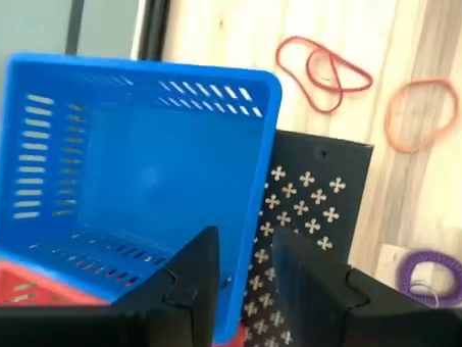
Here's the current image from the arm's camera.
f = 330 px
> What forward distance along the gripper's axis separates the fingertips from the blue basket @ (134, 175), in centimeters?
11 centimeters
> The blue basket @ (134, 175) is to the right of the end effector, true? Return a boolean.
false
